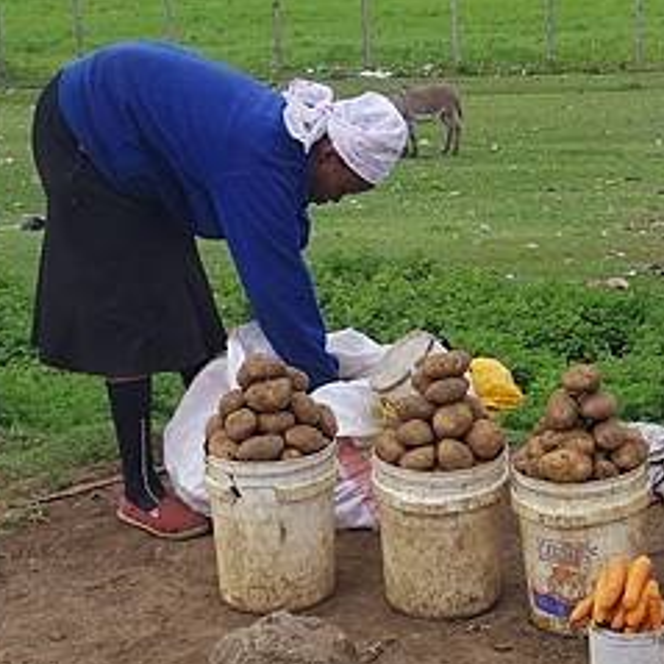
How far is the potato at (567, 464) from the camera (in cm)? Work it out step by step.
Edge pixels: (533, 466), (594, 466)
Actual size ≈ 21.0 cm
Apparent size = 594 - 533 = 61 px
Focal length ≈ 1720 px
Distance from the camera = focal length · actual size / apparent size = 1720 · 21.0 / 61 = 592.1 cm
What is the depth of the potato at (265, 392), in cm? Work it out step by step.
Edge pixels: (245, 400), (293, 390)
Actual size ≈ 17.7 cm
Apparent size = √((293 - 245)² + (400 - 390)²) = 49 px
Distance from the camera = focal length · actual size / apparent size = 1720 · 17.7 / 49 = 621.3 cm
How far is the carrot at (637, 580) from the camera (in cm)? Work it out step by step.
Edge pixels: (645, 555), (625, 609)
Actual size ≈ 18.3 cm
Apparent size = √((645 - 625)² + (609 - 555)²) = 58 px
Distance from the camera = focal length · actual size / apparent size = 1720 · 18.3 / 58 = 542.7 cm
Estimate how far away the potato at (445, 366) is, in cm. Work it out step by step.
Edge pixels: (416, 370), (469, 360)
Actual size ≈ 19.5 cm
Apparent size = √((469 - 416)² + (370 - 360)²) = 54 px
Distance from the camera = focal length · actual size / apparent size = 1720 · 19.5 / 54 = 621.1 cm
